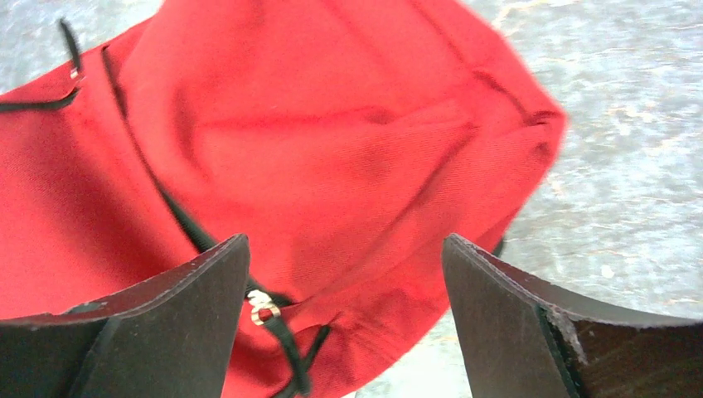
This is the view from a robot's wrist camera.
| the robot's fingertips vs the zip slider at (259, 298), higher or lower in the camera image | higher |
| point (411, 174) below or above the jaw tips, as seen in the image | above |
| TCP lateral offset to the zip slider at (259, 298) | 47 mm to the left |
